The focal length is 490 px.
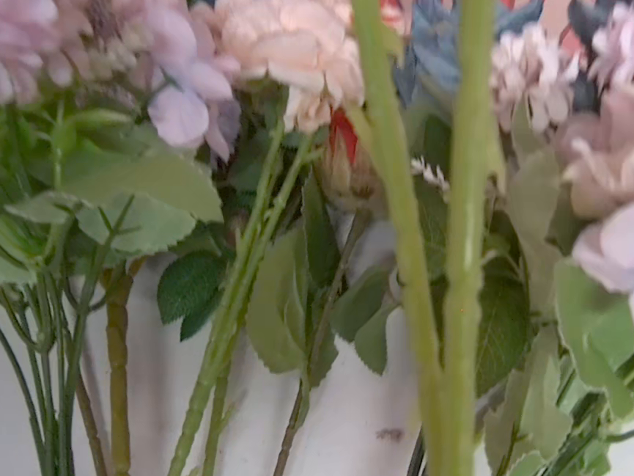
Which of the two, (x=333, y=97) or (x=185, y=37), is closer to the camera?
(x=185, y=37)

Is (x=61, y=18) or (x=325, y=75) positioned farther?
(x=325, y=75)

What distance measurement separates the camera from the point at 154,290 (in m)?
0.299

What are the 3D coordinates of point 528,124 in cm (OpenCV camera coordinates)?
(7.5, -3.8, 16.6)

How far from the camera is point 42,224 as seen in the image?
20.3 cm

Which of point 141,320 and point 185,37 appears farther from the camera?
point 141,320

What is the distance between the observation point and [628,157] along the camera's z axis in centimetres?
11.8

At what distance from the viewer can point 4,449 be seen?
26.0cm

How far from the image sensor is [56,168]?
197mm

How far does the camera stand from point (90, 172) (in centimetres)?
20.2

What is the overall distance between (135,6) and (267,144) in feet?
0.303

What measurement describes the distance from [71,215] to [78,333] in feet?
0.173

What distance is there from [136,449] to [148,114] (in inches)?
5.65

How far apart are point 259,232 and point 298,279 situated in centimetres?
2.8

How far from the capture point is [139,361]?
278 millimetres

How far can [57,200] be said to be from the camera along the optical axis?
0.599 feet

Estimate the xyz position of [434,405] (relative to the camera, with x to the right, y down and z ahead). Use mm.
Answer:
(17, 23, 68)
